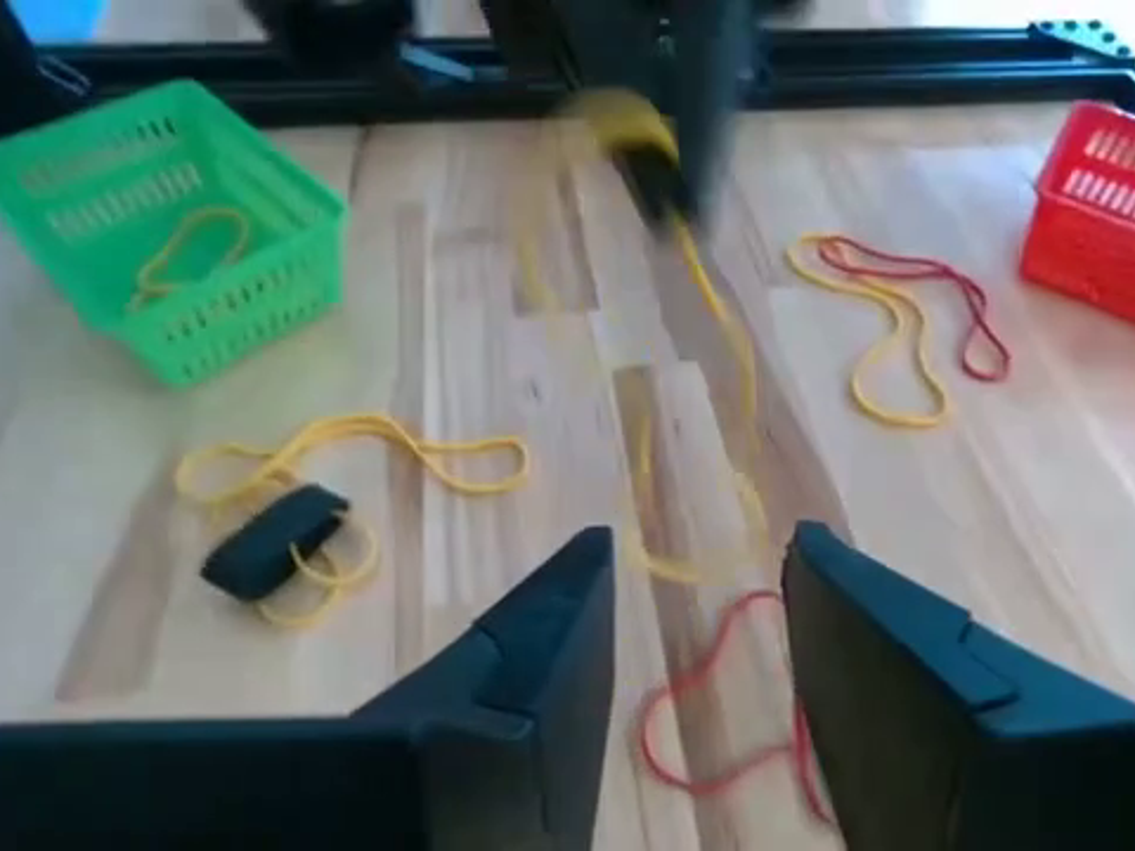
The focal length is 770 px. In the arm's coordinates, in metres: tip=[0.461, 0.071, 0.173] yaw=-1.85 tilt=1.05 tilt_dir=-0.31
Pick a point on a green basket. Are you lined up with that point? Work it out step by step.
Green basket: pixel (93, 180)
Where the gripper would land if lowered vertically: (646, 831)
Error right in the picture: about -0.280 m
Error up in the picture: about 0.285 m
Picture right, in the arm's axes = (cos(yaw), sin(yaw)) = (cos(-1.85), sin(-1.85)) = (-0.276, -0.961)
Picture up, in the arm's axes = (-sin(yaw), cos(yaw)) = (0.961, -0.276)
Move = error right * picture right + error up * picture up = -0.280 * (-0.276, -0.961) + 0.285 * (0.961, -0.276) = (0.351, 0.190) m
New position = tip + move = (0.461, 0.071) + (0.351, 0.190) = (0.812, 0.261) m
Length of the move = sqrt(0.351^2 + 0.190^2) = 0.399 m
Lined up (within 0.02 m)? 0.399 >= 0.02, so no
